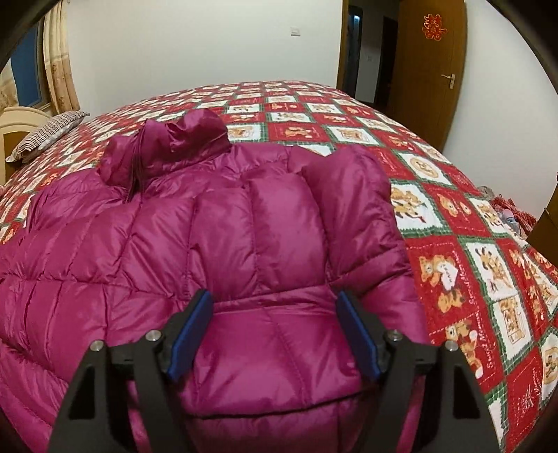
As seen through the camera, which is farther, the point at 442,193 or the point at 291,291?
the point at 442,193

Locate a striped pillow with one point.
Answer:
(49, 134)

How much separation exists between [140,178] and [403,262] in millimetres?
228

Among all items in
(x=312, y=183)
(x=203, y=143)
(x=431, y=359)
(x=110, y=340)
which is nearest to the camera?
(x=431, y=359)

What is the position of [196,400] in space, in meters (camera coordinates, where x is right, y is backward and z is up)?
(-0.033, -0.068, -0.069)

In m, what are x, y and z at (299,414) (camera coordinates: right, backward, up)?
(0.011, -0.069, -0.076)

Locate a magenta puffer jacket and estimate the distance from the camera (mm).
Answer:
(227, 227), 134 mm

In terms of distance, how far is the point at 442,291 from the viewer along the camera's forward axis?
12.1 centimetres

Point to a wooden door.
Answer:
(429, 70)

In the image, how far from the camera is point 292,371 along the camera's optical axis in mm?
80

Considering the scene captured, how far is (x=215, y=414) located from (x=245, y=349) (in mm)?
37

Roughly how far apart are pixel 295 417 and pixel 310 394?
1.3 cm

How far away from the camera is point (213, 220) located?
13.8cm

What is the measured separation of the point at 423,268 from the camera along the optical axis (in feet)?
0.45

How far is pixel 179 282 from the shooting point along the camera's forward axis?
0.12 metres

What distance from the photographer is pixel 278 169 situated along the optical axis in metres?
0.19

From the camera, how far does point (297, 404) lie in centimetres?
6.9

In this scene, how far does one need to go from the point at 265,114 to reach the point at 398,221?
345 mm

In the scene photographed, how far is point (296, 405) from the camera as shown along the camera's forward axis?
0.07 m

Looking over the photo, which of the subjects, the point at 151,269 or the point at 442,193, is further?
the point at 442,193
